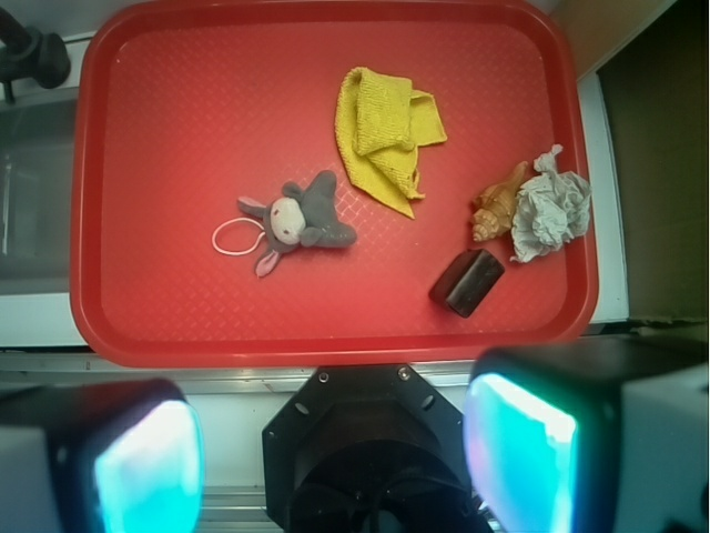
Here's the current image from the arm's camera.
**How far are point x=550, y=205 and point x=274, y=213 from each other (inches)? Just the number.**
7.5

**So how far away from us is point x=221, y=409 in this picture (inches)? Just the number.**
11.0

**Along the viewing direction, how far away is point x=277, y=402 (inches)? Just the number.**
11.0

